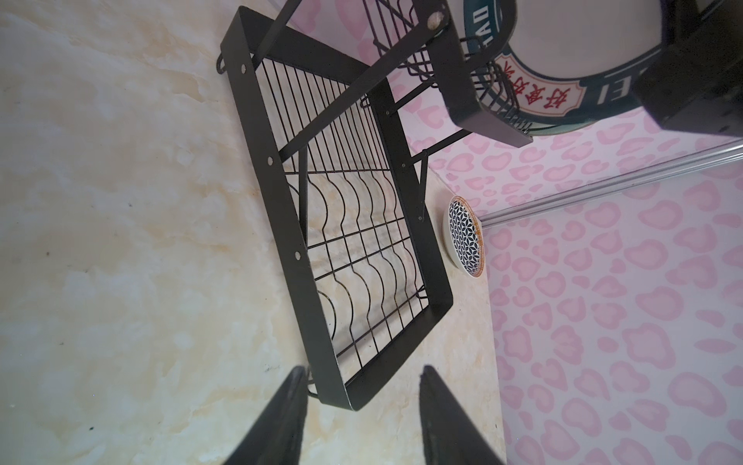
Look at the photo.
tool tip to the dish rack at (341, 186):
330 mm
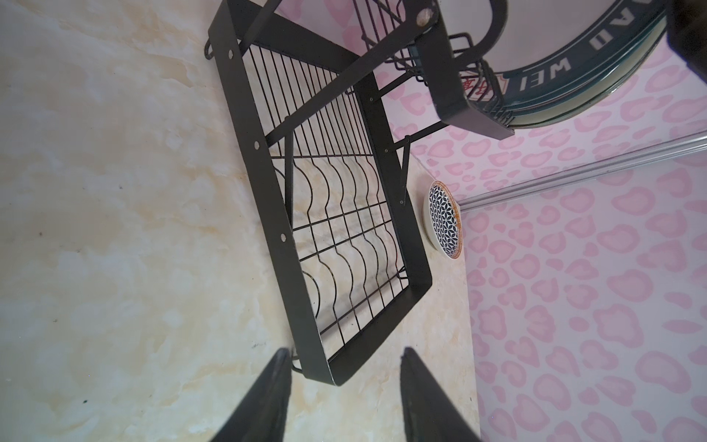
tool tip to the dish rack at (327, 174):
327 mm
